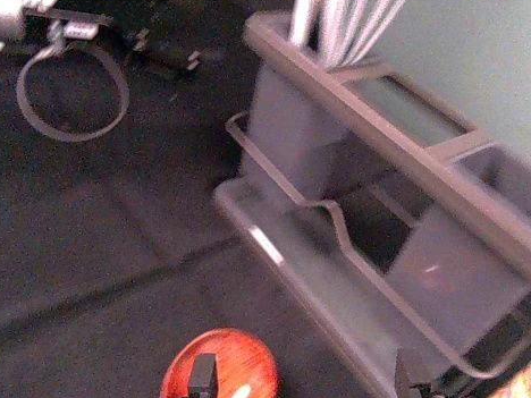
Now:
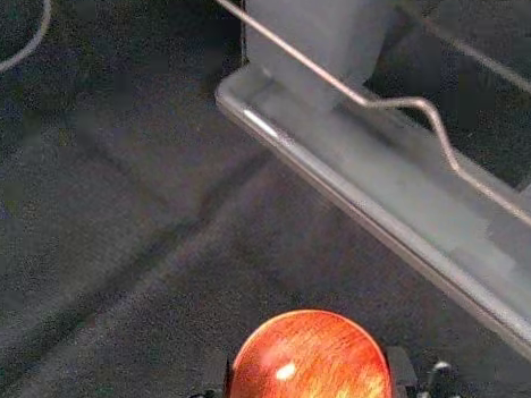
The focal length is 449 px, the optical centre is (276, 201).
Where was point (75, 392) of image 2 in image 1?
[56, 356]
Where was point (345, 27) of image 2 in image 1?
[300, 160]
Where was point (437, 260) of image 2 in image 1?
[336, 328]
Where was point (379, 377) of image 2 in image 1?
[267, 350]
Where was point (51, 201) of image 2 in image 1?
[81, 230]
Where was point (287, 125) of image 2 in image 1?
[257, 219]
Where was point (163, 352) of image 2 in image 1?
[128, 345]
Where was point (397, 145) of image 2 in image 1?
[328, 251]
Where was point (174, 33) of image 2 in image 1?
[198, 148]
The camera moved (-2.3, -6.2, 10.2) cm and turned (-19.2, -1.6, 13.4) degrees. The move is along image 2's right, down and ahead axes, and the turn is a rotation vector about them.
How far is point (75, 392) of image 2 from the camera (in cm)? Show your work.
Match in image 1: (56, 356)
Lens distortion: small
Corrected for the turn = (56, 356) rotated by (19.2, 1.6, -13.4) degrees = (108, 241)
Parallax in y = 241 - 392 = -151 px
Pixels from centre = 241 - 201 = 40 px
Depth = (focal length * move down - pixels from centre * move ahead) / parallax = (449 * (-6.2) - 40 * 10.2) / (-151) = (-2783.8 - 408) / (-151) = -3191.8 / (-151) = 21.1 cm
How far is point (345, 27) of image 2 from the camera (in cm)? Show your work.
Match in image 1: (300, 160)
Lens distortion: small
Corrected for the turn = (300, 160) rotated by (19.2, 1.6, -13.4) degrees = (286, -8)
Parallax in x = 286 - 345 = -59 px
Pixels from centre = 286 - 276 = 10 px
Depth = (focal length * move right - pixels from centre * move ahead) / parallax = (449 * (-2.3) - 10 * 10.2) / (-59) = (-1032.7 - 102) / (-59) = -1134.7 / (-59) = 19.2 cm
